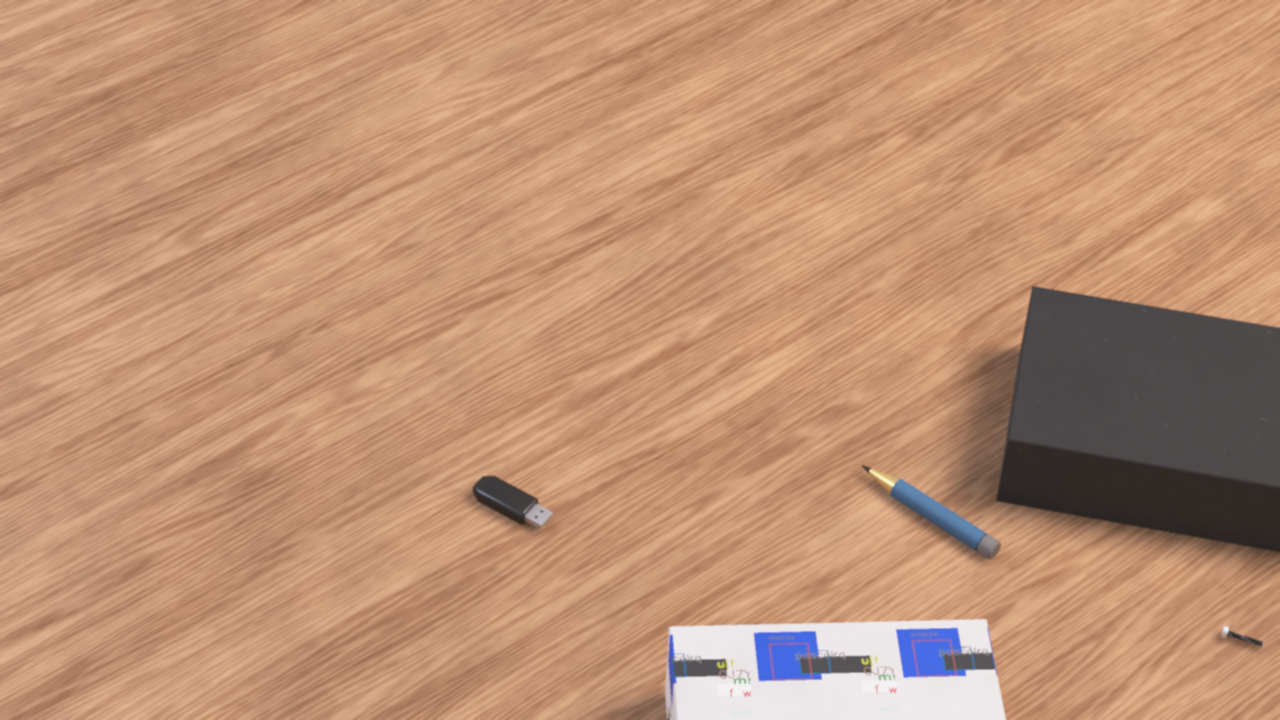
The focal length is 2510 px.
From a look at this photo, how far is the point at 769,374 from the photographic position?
60.86 inches

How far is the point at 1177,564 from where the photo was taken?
4.746ft

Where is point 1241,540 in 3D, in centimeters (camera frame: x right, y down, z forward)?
(34.9, 10.5, 145.4)

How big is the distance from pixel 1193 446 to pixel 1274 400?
66 mm

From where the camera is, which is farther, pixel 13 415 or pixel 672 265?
pixel 672 265

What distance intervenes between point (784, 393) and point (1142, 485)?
0.746 feet

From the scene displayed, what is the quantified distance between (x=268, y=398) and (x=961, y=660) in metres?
0.462

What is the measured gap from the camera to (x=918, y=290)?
63.11 inches

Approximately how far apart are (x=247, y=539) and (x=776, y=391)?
13.16 inches

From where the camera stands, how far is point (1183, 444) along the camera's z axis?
4.721ft

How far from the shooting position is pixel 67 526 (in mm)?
1443

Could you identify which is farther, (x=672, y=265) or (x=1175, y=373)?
(x=672, y=265)

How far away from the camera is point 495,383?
153.4 cm

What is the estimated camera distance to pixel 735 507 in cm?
146.8

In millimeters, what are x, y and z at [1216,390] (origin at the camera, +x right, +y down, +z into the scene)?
(338, 18, 1470)

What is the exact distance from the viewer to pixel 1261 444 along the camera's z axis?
144.1cm

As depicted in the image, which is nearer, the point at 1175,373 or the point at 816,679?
the point at 816,679
